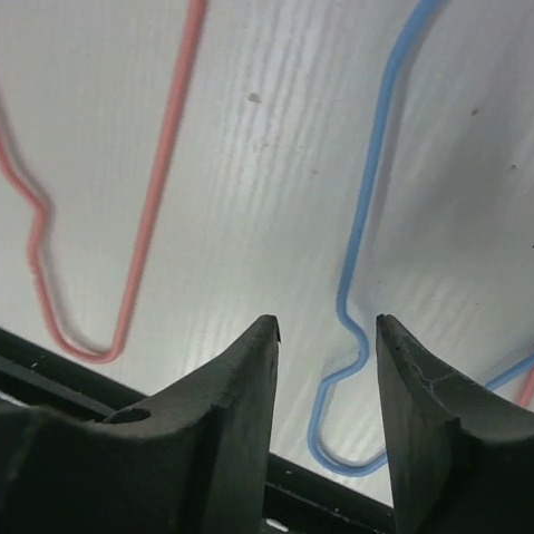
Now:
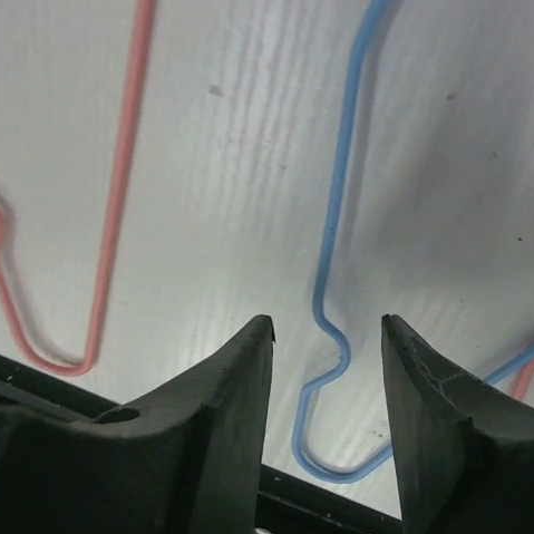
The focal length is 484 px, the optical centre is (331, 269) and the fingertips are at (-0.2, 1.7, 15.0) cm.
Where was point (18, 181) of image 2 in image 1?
[62, 176]
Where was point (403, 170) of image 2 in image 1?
[427, 178]
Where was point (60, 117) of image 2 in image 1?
[106, 118]
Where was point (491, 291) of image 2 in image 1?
[505, 295]
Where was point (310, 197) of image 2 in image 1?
[338, 200]
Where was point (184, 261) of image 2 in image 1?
[214, 257]
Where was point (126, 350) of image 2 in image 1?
[152, 341]
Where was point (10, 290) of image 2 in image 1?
[46, 279]
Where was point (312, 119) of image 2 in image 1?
[344, 128]
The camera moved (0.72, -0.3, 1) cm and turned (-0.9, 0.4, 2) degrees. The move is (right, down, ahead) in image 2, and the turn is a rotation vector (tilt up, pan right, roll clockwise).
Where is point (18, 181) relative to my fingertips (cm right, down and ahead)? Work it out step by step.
Same point in image 1: (62, 176)
Lens distortion: small
Corrected for the turn = (62, 176) rotated by (0.9, -0.4, -2) degrees = (54, 177)
Shift in x = 54 − 18 = 36 px
Pixels from centre = 54 − 331 = -277 px
Depth = (focal length × move right − pixels from centre × move ahead) / shift = (484 × 0.72 − (-277) × 1) / 36 = (348.48 − (-277)) / 36 = 625.48 / 36 = 17.4 cm
Right of the camera ≈ -11.4 cm
Down from the camera ≈ -3.2 cm
Offset = (right, down, depth) − fingertips = (-11.4, -3.2, 17.4) − (-0.2, 1.7, 15.0) = (-11.2, -4.9, 2.4) cm
Would closing now pinch that exact spot? no
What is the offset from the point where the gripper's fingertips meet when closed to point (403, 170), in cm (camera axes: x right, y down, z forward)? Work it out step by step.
Same point in image 1: (427, 178)
Lens distortion: small
Corrected for the turn = (427, 178) rotated by (0.9, -0.4, -2) degrees = (420, 167)
Shift in x = 420 − 403 = 17 px
Pixels from centre = 420 − 331 = 89 px
Depth = (focal length × move right − pixels from centre × move ahead) / shift = (484 × 0.72 − 89 × 1) / 17 = (348.48 − 89) / 17 = 259.48 / 17 = 15.3 cm
Right of the camera = (x − centre x) × depth / focal length = (403 − 331) × 15.3 / 484 = 2.3 cm
Down from the camera = (y − centre y) × depth / focal length = (170 − 269) × 15.3 / 484 = -3.1 cm
Offset = (right, down, depth) − fingertips = (2.3, -3.1, 15.3) − (-0.2, 1.7, 15.0) = (2.5, -4.8, 0.3) cm
Would closing now pinch that exact spot? no
